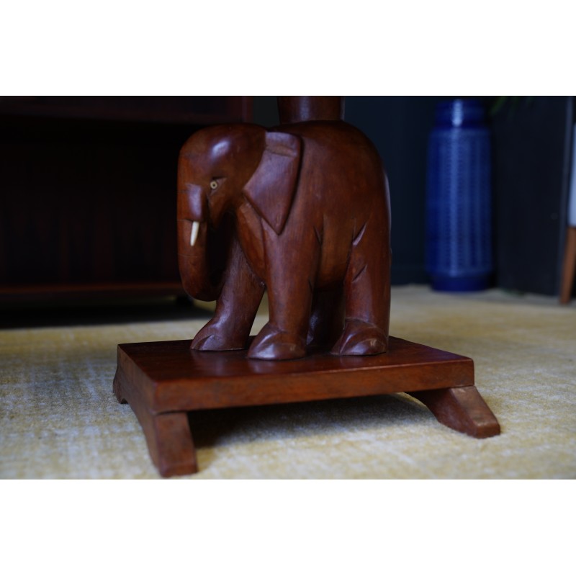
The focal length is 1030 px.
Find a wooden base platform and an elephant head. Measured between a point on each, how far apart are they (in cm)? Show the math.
Wooden base platform: at (278, 384), depth ≈ 104.9 cm
Elephant head: at (225, 190), depth ≈ 110.1 cm
Difference across the image ≈ 21.0 cm
Depth difference = 110.1 - 104.9 = 5.2 cm
Total distance = √(difference across the image² + depth difference²) = √(21.0² + 5.2²) = 21.6 cm
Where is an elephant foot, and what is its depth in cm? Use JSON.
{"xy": [276, 345], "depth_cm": 111.3}
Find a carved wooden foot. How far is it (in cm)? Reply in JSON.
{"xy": [160, 430], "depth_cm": 100.6}
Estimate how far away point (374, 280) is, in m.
1.151
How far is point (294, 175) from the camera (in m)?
1.106
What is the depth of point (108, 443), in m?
1.074
